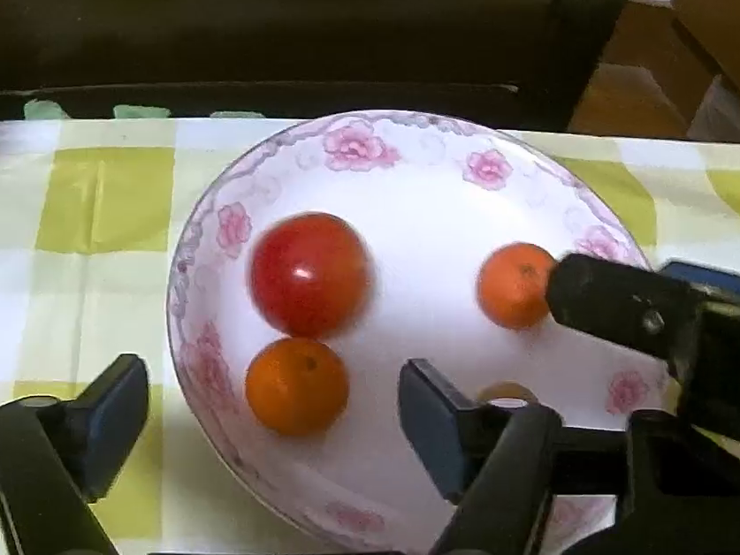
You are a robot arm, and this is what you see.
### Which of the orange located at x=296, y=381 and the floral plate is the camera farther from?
floral plate

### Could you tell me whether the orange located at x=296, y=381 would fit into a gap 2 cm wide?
No

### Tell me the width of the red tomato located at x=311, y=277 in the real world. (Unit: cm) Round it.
4

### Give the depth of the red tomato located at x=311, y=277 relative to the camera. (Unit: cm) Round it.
22

